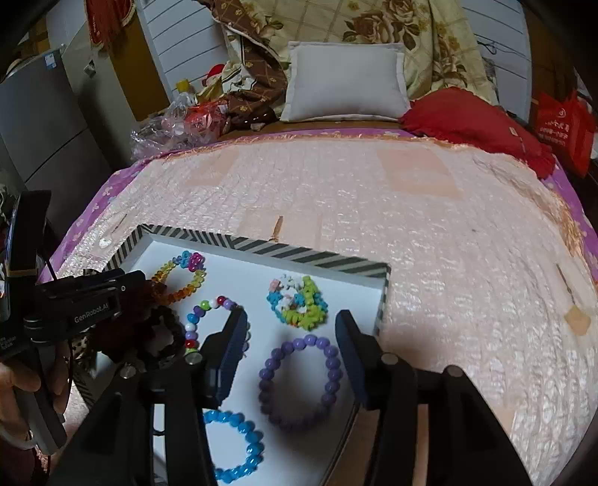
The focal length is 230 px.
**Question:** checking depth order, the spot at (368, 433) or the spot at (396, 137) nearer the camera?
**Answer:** spot at (368, 433)

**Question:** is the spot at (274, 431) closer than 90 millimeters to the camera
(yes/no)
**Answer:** No.

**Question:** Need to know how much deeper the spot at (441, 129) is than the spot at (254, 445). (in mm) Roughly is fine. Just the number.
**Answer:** 227

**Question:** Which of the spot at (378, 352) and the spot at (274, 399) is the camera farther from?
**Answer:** spot at (274, 399)

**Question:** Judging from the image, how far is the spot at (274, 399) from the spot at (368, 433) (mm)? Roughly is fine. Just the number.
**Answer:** 72

